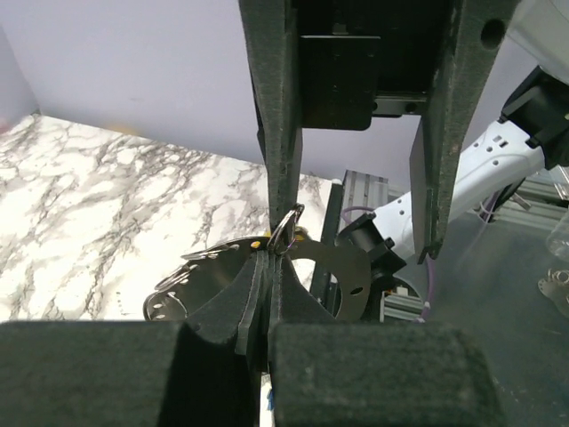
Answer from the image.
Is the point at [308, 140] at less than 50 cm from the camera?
Nope.
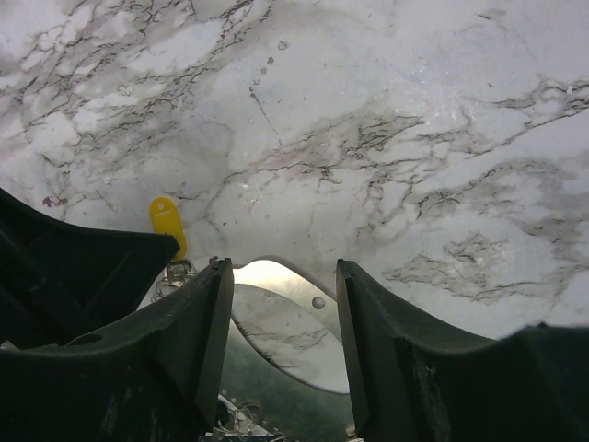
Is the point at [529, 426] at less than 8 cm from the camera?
Yep.
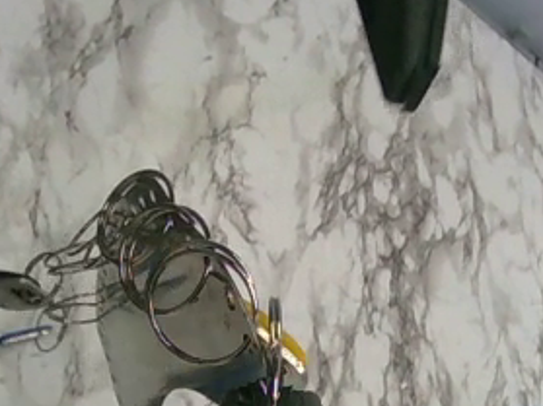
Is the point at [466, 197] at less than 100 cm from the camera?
Yep.
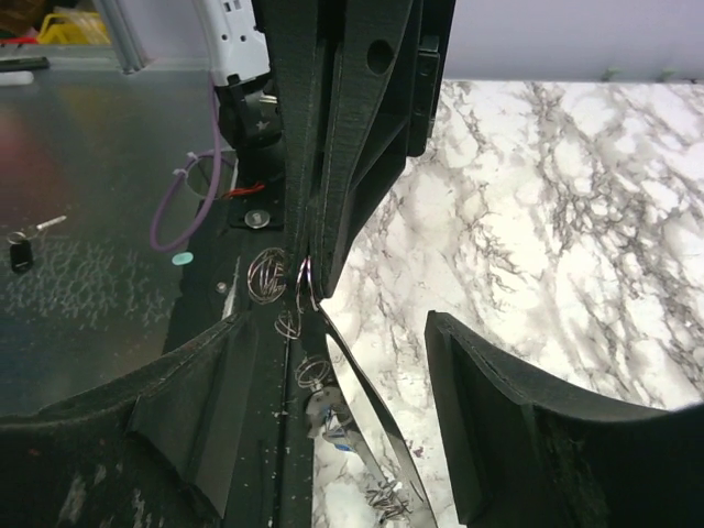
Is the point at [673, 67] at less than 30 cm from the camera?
Nope.
